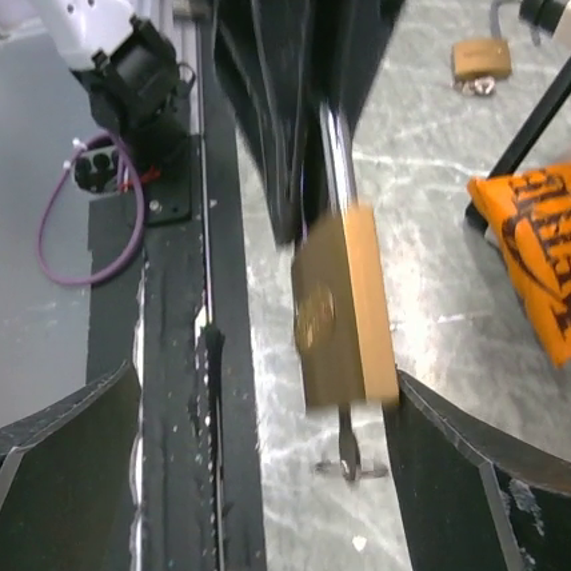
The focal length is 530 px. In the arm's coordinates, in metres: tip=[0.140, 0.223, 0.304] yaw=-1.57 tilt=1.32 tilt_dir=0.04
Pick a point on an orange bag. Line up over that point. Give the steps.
Orange bag: pixel (562, 219)
Going straight down, the gripper lands at: (334, 498)
Gap right in the picture ≈ 0.190 m
Gap up in the picture ≈ 0.195 m
Picture right, in the arm's axes = (cos(yaw), sin(yaw)) = (cos(-1.57), sin(-1.57)) = (0.001, -1.000)
Picture up, in the arm's axes = (-sin(yaw), cos(yaw)) = (1.000, 0.001)
Move = gap right × picture right + gap up × picture up = 0.190 × (0.001, -1.000) + 0.195 × (1.000, 0.001) = (0.195, -0.190) m
New position = tip + move = (0.140, 0.223) + (0.195, -0.190) = (0.335, 0.033) m
Length of the move = √(0.195² + (-0.190)²) = 0.272 m
Already lined up (within 0.02 m)? 0.272 ≥ 0.02, so no
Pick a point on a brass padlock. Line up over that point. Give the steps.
Brass padlock: pixel (342, 330)
Going straight down, the gripper lands at: (334, 498)
Gap right in the picture ≈ 0.025 m
Gap up in the picture ≈ 0.005 m
Picture right, in the arm's axes = (cos(yaw), sin(yaw)) = (cos(-1.57), sin(-1.57)) = (0.001, -1.000)
Picture up, in the arm's axes = (-sin(yaw), cos(yaw)) = (1.000, 0.001)
Move = gap right × picture right + gap up × picture up = 0.025 × (0.001, -1.000) + 0.005 × (1.000, 0.001) = (0.005, -0.025) m
New position = tip + move = (0.140, 0.223) + (0.005, -0.025) = (0.145, 0.198) m
Length of the move = √(0.005² + (-0.025)²) = 0.025 m
Already lined up (within 0.02 m)? 0.025 ≥ 0.02, so no
